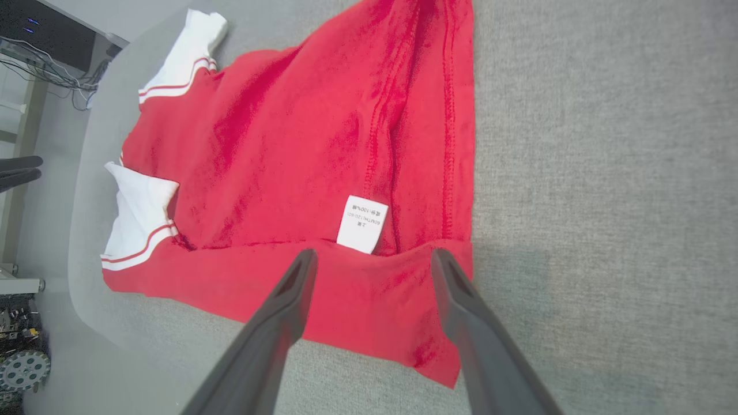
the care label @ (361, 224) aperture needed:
2.6 cm
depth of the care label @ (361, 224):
17.0 cm
